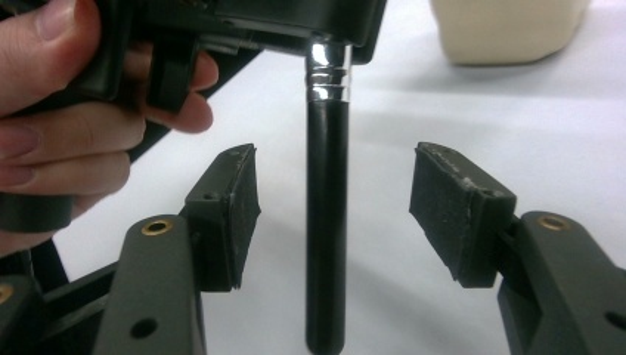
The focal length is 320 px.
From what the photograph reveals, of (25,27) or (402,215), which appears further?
(402,215)

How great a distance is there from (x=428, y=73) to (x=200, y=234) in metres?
0.24

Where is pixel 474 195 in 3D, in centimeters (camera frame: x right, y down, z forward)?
(3.8, 0.4, 7.6)

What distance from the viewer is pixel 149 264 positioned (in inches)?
2.41

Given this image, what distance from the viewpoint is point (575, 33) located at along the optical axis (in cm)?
21.5

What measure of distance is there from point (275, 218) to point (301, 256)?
4.3 cm

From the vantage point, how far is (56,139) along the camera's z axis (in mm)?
108

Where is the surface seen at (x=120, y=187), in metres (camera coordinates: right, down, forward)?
(-0.084, 0.004, 0.139)

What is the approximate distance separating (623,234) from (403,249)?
0.09m

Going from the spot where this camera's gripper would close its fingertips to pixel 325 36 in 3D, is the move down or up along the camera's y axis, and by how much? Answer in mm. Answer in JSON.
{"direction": "up", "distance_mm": 41}

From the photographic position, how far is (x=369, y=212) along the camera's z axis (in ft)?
0.62

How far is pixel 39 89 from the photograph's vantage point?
0.308 ft

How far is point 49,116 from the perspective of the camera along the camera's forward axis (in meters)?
0.11

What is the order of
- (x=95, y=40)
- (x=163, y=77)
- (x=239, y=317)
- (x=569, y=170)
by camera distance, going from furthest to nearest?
(x=239, y=317), (x=569, y=170), (x=163, y=77), (x=95, y=40)

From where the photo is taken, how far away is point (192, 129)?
0.14 m

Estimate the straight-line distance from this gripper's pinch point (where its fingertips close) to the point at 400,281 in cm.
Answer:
6.6

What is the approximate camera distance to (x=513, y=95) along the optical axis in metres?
0.20

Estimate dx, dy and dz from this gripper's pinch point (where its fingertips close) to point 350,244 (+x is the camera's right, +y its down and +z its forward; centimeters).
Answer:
(1.2, 3.1, 6.6)

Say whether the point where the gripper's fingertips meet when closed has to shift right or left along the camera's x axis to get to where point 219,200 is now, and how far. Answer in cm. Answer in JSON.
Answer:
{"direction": "left", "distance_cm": 3.1}

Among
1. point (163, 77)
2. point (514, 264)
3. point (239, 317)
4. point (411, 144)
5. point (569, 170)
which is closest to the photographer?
point (514, 264)

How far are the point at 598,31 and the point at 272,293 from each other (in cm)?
26.2

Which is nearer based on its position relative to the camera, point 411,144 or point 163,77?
point 163,77

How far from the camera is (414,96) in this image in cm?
24.8

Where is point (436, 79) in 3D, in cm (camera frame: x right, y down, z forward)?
(9.7, -7.7, 25.1)

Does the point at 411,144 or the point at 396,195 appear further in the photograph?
the point at 411,144

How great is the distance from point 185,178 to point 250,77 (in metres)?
0.19

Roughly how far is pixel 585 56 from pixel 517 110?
0.184 feet
